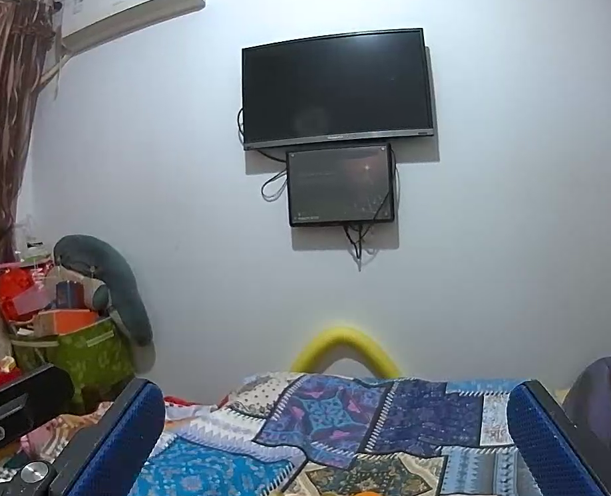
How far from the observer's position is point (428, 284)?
1.52 m

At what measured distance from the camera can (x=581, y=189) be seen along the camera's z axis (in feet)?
4.39

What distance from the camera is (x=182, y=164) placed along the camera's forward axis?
1.72 m

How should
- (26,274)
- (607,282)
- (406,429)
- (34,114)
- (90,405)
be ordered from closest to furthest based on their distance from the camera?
(406,429), (90,405), (607,282), (26,274), (34,114)

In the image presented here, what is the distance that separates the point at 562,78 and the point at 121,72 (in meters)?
1.99

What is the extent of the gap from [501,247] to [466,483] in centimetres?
109.1

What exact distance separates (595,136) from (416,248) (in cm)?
88.7

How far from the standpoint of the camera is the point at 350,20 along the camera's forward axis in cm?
150.3

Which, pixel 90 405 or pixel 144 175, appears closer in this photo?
pixel 90 405

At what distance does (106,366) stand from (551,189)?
1977 mm

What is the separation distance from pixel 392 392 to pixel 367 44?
125.0 cm

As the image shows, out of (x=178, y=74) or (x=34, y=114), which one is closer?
(x=178, y=74)

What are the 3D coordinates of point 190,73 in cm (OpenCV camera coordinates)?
(-52.0, -78.3, 168.3)

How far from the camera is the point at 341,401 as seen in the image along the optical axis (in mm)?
821

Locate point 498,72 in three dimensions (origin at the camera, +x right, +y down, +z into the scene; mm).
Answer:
(739, -700, 1383)

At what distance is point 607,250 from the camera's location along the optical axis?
4.349 feet

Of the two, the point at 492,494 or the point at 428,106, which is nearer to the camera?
the point at 492,494

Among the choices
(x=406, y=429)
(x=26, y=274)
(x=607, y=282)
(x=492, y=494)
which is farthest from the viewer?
(x=26, y=274)

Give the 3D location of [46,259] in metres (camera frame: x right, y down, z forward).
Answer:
(-1.343, 0.041, 1.835)

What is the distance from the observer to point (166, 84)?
5.623 feet

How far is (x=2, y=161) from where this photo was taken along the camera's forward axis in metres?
1.67

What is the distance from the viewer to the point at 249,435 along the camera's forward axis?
0.71 m

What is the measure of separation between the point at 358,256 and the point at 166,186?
2.929ft
